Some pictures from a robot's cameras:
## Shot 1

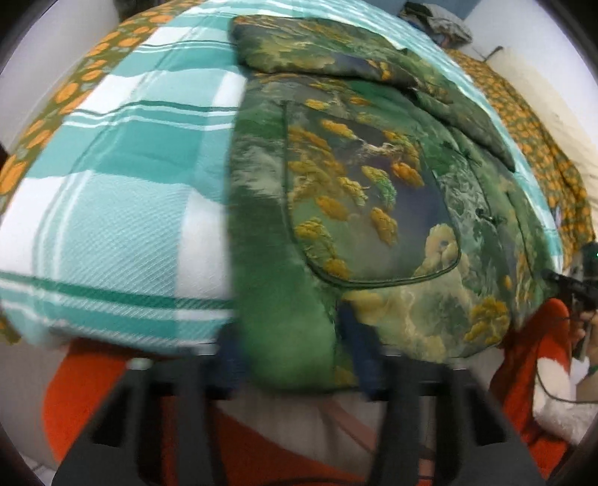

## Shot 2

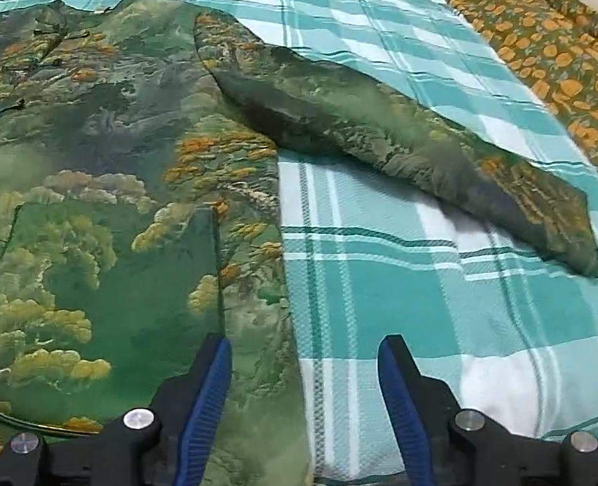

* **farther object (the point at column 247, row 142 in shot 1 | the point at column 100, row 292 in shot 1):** the point at column 247, row 142 in shot 1
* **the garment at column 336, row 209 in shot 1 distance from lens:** 12.4 centimetres
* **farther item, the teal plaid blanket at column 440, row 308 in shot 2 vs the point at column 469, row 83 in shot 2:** the point at column 469, row 83 in shot 2
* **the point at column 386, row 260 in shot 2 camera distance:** 28.8 centimetres
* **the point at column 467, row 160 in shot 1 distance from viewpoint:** 20.2 centimetres
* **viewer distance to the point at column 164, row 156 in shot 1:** 12.7 centimetres
